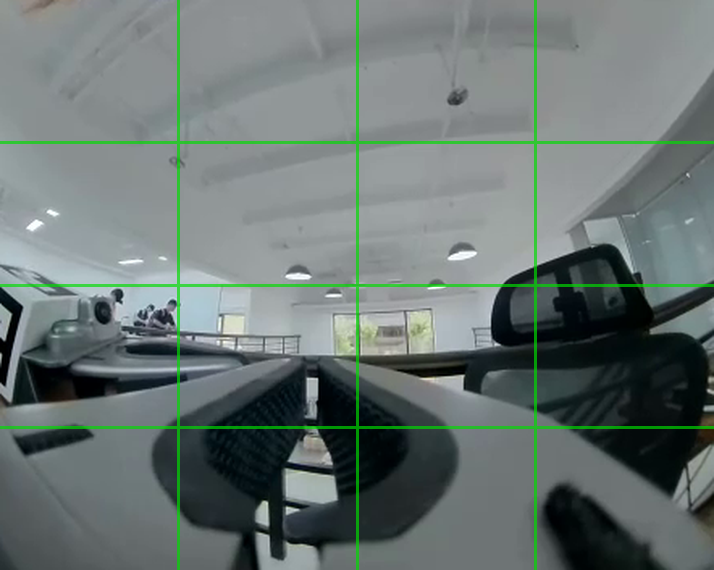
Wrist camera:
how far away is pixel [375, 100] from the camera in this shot 2.49 m.
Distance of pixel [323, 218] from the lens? 5.03 m.
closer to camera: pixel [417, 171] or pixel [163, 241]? Pixel [163, 241].
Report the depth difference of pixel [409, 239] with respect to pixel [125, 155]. 3.67 m.
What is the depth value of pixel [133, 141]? 2.14 m.
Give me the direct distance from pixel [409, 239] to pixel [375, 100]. 3.66 m.
